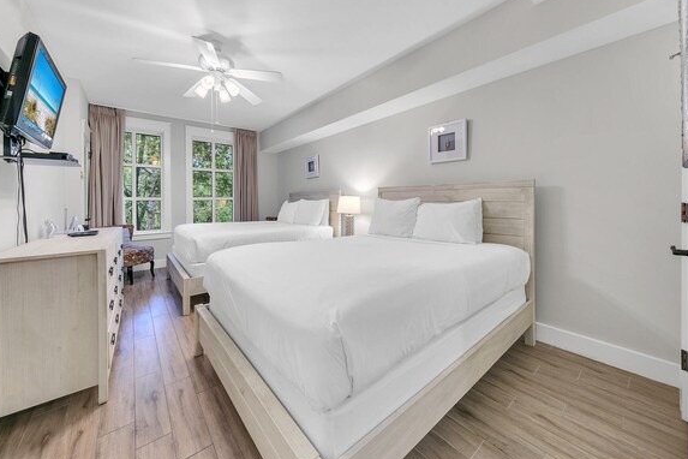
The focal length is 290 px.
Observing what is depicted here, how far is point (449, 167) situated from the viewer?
2.98 meters

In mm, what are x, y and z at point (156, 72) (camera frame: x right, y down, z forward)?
(-2027, -1681, 3096)

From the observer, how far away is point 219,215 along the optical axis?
17.8 ft

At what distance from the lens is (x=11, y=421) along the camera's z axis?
4.37 ft

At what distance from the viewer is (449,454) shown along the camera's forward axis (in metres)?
1.28

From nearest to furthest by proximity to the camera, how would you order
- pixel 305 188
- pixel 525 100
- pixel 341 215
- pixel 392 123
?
pixel 525 100, pixel 392 123, pixel 341 215, pixel 305 188

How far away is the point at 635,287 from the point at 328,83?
330 cm

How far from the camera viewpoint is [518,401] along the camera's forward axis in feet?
5.43

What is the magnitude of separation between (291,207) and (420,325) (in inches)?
150

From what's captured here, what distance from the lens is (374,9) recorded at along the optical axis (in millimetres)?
2215

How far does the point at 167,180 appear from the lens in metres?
4.79

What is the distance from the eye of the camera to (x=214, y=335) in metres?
1.59

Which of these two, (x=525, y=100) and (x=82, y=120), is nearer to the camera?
(x=525, y=100)

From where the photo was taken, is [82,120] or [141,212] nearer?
[82,120]

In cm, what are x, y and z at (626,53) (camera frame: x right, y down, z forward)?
(181, -113, 203)

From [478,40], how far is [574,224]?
5.10 ft

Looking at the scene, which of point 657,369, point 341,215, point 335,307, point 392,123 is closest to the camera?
point 335,307

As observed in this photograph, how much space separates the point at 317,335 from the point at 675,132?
7.95 ft

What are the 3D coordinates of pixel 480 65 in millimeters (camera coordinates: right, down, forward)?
(1034, -1245, 2335)

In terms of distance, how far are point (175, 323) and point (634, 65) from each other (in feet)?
12.9

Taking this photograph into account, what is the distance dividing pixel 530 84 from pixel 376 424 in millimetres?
2689

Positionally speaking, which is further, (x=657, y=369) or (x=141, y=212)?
(x=141, y=212)

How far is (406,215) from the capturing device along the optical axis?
287 centimetres
